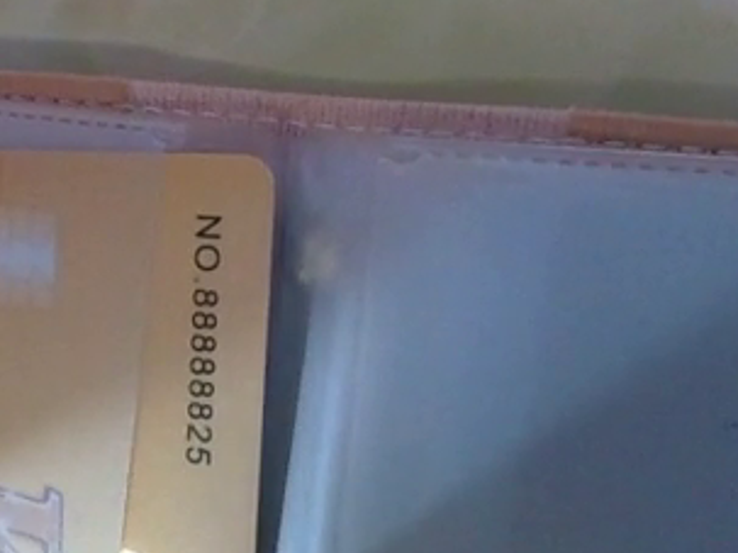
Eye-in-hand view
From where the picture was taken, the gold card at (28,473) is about 10 centimeters away.
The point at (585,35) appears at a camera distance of 9 centimeters.
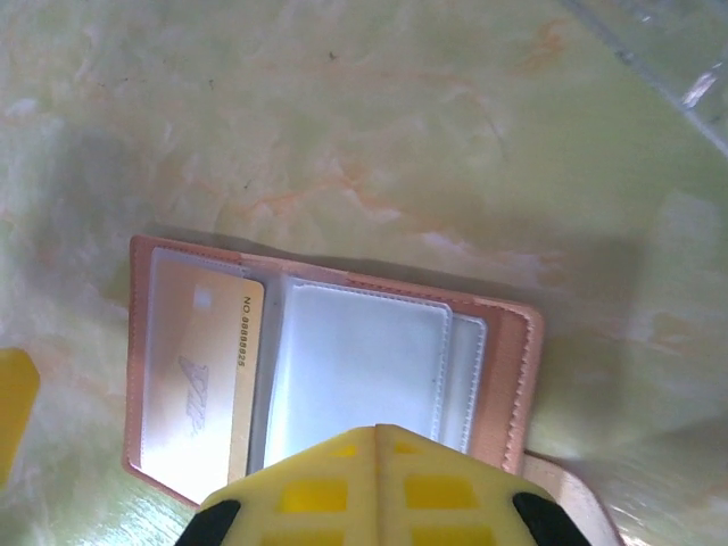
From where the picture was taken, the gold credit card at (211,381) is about 17 centimeters away.
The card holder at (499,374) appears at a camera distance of 12 centimeters.
